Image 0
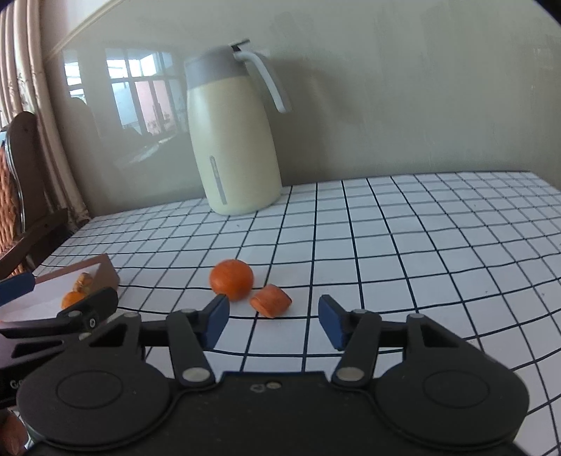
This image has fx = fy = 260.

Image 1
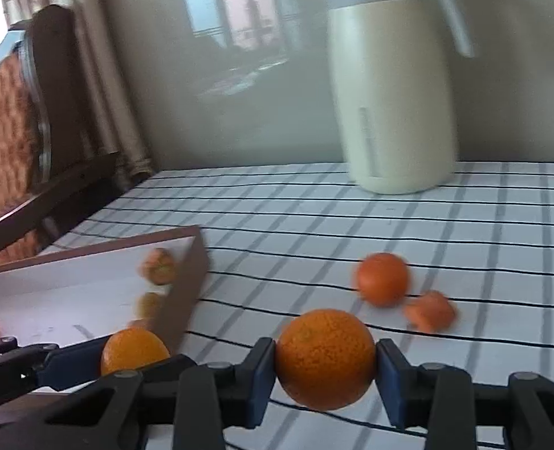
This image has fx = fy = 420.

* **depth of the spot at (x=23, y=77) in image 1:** 0.69 metres.
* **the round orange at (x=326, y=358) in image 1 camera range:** 0.12 metres.
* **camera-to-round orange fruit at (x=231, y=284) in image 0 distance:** 0.23 metres.
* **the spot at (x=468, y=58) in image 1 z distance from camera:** 0.47 metres.
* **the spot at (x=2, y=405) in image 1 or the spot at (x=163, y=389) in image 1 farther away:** The spot at (x=2, y=405) in image 1.
